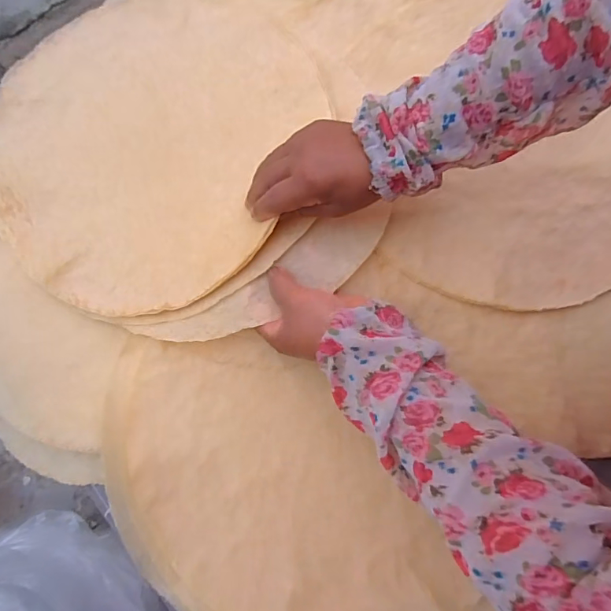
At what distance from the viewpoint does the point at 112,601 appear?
0.628 meters

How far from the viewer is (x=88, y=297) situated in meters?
0.443

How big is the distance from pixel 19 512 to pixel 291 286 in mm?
1084

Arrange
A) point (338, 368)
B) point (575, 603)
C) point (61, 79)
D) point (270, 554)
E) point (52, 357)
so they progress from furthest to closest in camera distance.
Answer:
point (61, 79) > point (52, 357) > point (270, 554) > point (338, 368) > point (575, 603)

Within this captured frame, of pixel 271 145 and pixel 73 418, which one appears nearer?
pixel 73 418

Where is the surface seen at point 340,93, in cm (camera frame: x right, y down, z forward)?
(3.6, -22.6, 50.2)

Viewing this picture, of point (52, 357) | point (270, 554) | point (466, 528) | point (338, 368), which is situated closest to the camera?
point (466, 528)

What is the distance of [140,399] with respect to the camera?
425 mm

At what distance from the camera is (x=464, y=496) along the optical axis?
0.966 ft

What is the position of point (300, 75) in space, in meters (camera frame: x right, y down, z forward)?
(-0.007, -0.247, 0.503)

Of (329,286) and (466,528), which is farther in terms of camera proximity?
(329,286)

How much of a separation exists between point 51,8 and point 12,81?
131.7 cm

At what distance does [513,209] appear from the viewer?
0.481 meters

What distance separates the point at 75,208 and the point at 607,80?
464 mm

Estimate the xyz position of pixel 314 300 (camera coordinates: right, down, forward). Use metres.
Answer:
(0.006, -0.004, 0.379)

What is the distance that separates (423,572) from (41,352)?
0.404 m

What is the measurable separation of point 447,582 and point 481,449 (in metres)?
0.166

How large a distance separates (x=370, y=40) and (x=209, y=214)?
0.269 metres

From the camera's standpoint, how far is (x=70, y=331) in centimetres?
44.8

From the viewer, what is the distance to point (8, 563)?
589 mm

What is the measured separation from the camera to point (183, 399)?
42.9cm

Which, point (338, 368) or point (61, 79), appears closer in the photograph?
point (338, 368)

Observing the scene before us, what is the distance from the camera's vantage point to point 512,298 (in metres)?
0.457
